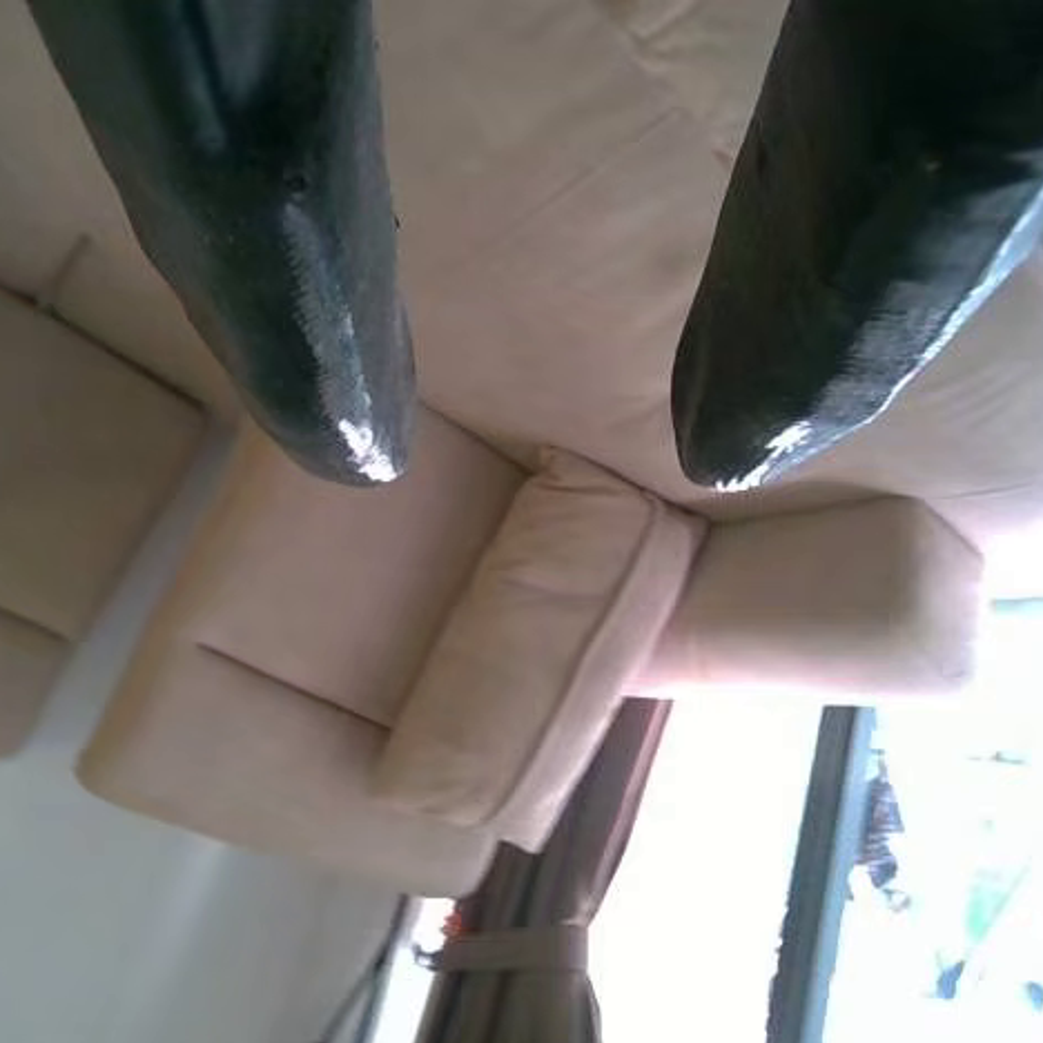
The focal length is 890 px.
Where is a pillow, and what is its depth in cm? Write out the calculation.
Position in the image: (484, 758)
Edges: (449, 820), (629, 484)
Size in pixels = sqrt((629 - 449)**2 + (820 - 484)**2) = 381 px
Actual size ~ 48.0 cm
Depth = focal length * actual size / size in pixels = 890 * 48.0 / 381 = 112.1 cm
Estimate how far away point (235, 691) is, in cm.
106.4
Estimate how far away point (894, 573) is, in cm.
98.8
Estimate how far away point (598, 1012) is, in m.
1.426
